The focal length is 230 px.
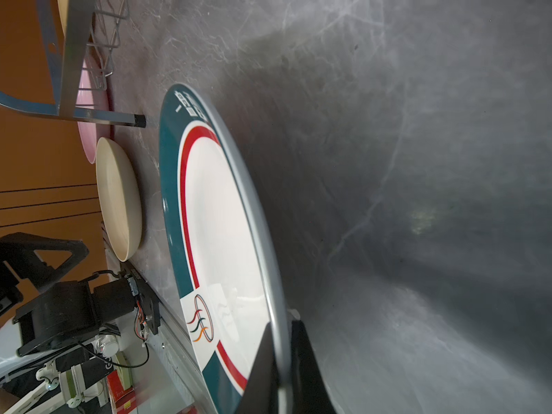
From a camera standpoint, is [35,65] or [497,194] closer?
[497,194]

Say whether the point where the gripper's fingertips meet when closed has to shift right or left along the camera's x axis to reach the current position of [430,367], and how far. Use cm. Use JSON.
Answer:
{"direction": "right", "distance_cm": 6.9}

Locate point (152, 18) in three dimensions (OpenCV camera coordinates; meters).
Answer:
(-0.135, -0.194, 0.255)

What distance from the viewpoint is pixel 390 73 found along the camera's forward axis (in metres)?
0.099

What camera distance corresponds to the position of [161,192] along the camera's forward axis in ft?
0.724

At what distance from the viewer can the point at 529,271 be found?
0.257 feet

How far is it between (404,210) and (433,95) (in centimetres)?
4.6

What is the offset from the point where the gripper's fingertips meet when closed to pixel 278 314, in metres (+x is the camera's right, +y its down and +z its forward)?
(-0.002, -0.018, -0.025)

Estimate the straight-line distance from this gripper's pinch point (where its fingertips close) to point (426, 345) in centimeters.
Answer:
6.9

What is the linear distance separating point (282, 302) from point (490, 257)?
81mm

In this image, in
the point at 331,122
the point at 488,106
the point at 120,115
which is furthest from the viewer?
the point at 120,115

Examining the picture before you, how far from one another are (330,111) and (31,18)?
0.761 metres

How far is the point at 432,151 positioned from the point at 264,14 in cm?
12.8

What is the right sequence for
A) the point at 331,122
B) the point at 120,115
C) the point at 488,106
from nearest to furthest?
1. the point at 488,106
2. the point at 331,122
3. the point at 120,115

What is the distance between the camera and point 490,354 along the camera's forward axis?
9.0 centimetres

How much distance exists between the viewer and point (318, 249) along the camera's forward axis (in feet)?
0.469

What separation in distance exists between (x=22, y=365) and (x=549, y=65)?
0.604m

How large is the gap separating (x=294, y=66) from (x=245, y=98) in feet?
0.158

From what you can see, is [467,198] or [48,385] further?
[48,385]

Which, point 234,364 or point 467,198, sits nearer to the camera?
point 467,198

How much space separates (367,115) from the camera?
10.9 centimetres

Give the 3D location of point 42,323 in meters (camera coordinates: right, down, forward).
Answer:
(-0.335, 0.156, 0.353)

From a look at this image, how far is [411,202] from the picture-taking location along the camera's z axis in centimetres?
10.2

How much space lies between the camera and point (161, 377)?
44.6 cm

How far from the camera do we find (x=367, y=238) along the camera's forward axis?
0.119 m

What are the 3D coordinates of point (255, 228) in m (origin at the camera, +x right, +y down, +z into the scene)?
(-0.006, 0.006, 0.071)

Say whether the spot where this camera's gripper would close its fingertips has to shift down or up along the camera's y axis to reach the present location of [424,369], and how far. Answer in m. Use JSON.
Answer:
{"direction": "down", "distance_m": 0.024}
